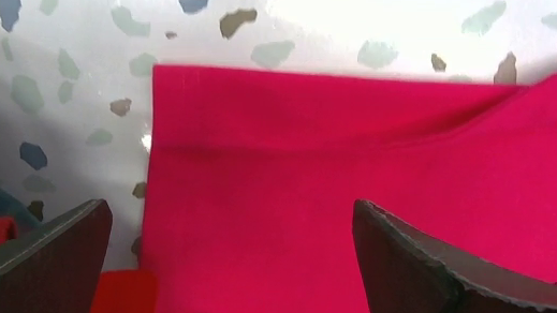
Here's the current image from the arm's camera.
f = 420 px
hand lateral shift for the pink cloth @ [263, 158] ... 14mm to the right
the pink cloth @ [263, 158] forward distance from tips along the gripper's pointing direction ... 54mm
